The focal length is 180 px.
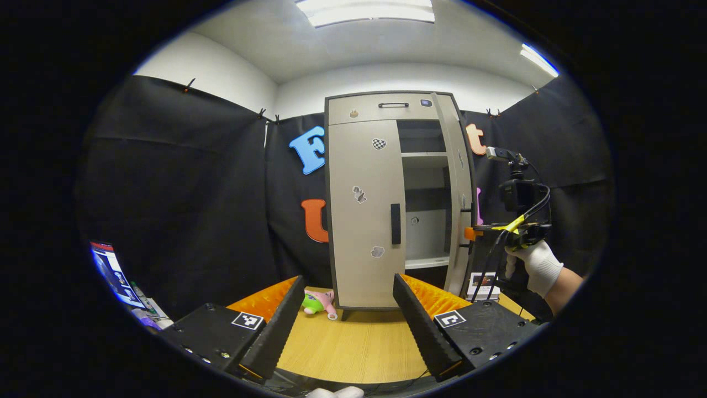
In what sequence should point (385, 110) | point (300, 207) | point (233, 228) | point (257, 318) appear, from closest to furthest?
point (257, 318), point (385, 110), point (233, 228), point (300, 207)

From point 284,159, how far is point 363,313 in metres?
1.098

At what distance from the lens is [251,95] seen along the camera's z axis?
114.8 cm

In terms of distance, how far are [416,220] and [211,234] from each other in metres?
1.040

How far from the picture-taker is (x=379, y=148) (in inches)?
22.15

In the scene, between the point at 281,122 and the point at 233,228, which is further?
the point at 281,122

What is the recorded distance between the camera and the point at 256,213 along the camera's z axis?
3.158 ft

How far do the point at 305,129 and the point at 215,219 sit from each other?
821 mm

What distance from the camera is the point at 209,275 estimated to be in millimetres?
614

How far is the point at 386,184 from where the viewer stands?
0.560 meters

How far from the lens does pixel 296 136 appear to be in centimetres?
104.0

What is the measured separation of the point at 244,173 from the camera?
2.927 feet

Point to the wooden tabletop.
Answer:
(353,345)

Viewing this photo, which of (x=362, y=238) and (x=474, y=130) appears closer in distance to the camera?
(x=362, y=238)

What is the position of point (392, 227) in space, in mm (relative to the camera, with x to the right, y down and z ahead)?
(134, 93, 541)

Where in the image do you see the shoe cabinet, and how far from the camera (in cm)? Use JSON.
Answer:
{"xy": [386, 110], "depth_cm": 55.9}

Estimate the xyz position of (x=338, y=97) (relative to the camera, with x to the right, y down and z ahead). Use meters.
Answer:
(-0.049, -0.471, 0.593)

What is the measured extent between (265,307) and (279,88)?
2.124 m

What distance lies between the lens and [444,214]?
2.595 ft
